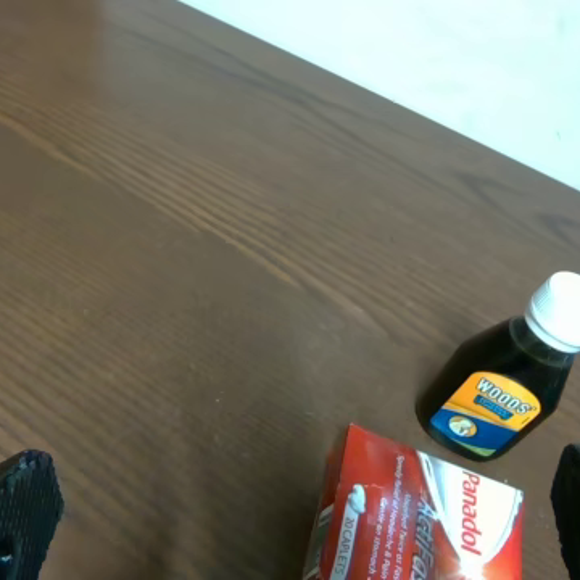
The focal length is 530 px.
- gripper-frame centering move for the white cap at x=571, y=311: Right: 11.4cm; down: 2.9cm
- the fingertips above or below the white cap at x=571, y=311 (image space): Below
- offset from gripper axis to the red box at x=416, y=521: Right: 5.0cm; down: 10.6cm
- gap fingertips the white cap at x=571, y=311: 16.6cm
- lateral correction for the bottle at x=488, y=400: Right
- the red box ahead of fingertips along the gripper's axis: 7.9cm
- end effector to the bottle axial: 13.1cm
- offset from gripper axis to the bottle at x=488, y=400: Right: 9.3cm; down: 8.5cm
